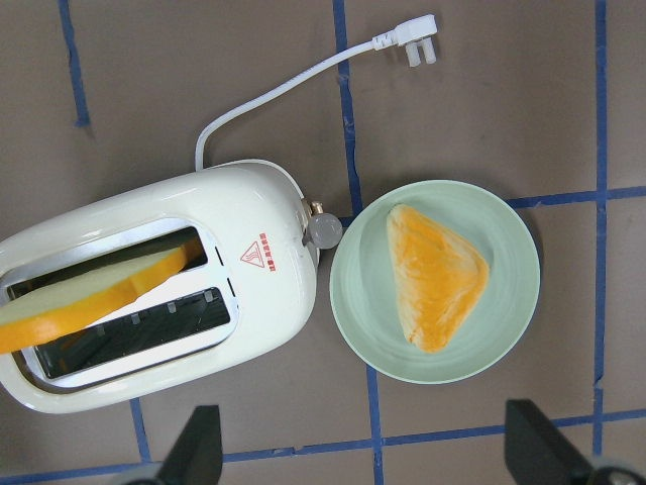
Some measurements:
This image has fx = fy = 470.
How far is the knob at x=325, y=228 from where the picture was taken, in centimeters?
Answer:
31.0 cm
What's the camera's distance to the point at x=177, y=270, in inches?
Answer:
11.4 in
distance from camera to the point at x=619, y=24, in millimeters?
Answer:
418 mm
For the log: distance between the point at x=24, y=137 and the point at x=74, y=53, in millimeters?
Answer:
90 mm
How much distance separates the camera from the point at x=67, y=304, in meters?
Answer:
0.226 m
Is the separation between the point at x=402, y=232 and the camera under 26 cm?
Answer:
no
